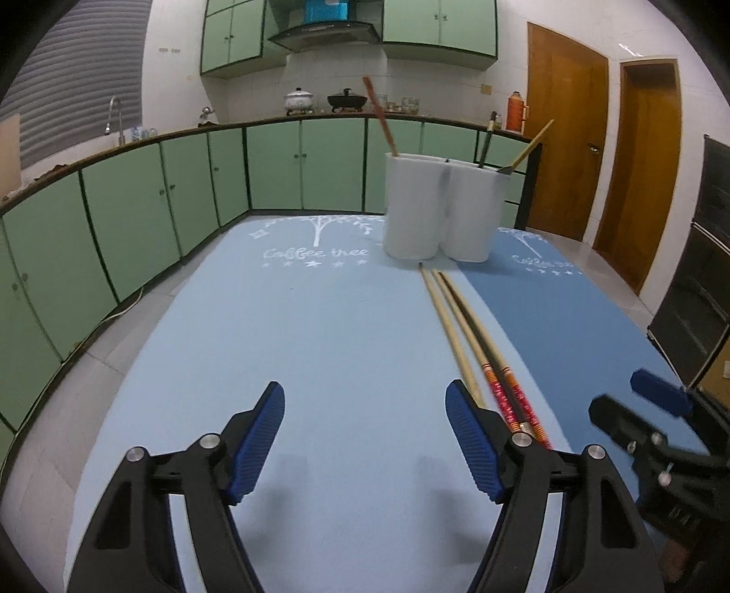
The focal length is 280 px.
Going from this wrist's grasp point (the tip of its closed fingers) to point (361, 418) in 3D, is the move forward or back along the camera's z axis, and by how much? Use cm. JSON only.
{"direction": "forward", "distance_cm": 3.4}

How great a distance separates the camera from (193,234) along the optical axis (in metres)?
1.433

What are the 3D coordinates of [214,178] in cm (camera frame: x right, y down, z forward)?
(-100.5, -87.6, 151.3)

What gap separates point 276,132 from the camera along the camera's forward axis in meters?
1.666

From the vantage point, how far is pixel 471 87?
63.94 inches

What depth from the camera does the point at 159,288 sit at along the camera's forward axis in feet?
3.938

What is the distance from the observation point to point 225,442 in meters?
0.069

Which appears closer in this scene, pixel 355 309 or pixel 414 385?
pixel 414 385

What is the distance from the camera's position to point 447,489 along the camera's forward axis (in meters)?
0.125

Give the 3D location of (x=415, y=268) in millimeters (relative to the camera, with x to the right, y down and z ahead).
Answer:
(58, -47, 318)

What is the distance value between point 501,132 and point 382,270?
1.790 metres

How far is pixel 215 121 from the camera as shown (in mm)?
1888

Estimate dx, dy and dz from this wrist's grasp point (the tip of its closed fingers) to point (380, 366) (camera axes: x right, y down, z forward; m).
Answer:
(0.011, 0.006, 0.069)

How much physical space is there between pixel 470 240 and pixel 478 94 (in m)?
2.282

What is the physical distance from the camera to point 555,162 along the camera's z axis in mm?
1814

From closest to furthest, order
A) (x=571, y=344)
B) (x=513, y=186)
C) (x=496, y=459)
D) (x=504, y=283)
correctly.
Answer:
1. (x=496, y=459)
2. (x=571, y=344)
3. (x=504, y=283)
4. (x=513, y=186)

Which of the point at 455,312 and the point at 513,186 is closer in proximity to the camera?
the point at 455,312

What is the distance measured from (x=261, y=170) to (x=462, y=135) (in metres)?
1.491

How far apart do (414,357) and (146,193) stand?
1.507m

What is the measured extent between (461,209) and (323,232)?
19.8 cm

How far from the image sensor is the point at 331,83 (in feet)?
5.889

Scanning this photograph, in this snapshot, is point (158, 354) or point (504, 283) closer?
point (158, 354)

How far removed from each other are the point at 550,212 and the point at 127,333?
3.224 meters

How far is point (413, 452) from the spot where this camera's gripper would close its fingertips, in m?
0.057

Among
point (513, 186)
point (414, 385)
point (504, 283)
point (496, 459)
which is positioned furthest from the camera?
point (513, 186)

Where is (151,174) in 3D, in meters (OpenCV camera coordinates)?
(-1.081, -0.684, 0.976)

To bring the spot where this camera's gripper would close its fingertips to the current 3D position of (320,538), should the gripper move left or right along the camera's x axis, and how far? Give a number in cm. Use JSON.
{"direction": "left", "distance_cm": 2.2}
